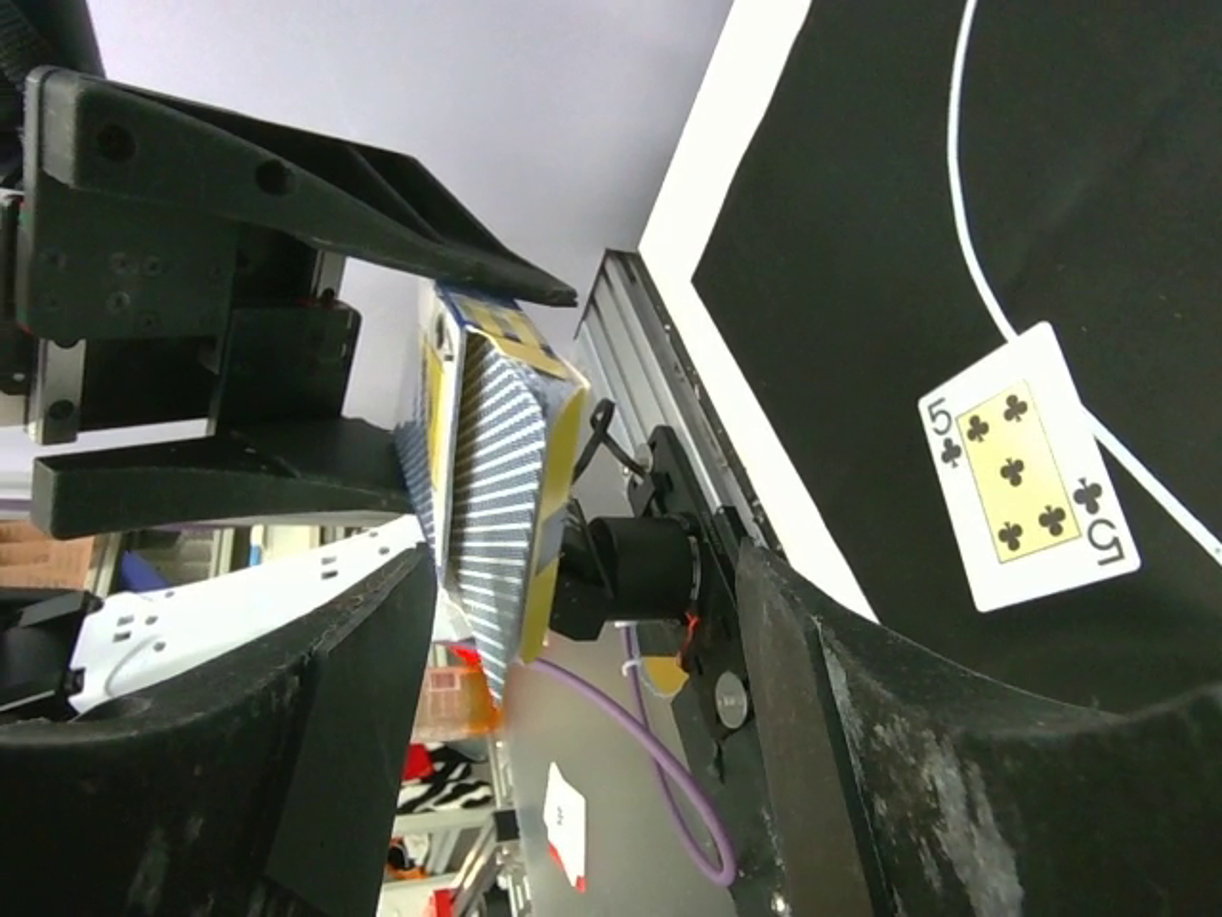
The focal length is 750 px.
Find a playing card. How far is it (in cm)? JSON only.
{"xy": [1037, 516], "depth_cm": 25.5}
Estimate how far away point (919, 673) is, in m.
0.084
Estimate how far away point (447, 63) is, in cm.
49.0
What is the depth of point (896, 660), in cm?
8.8
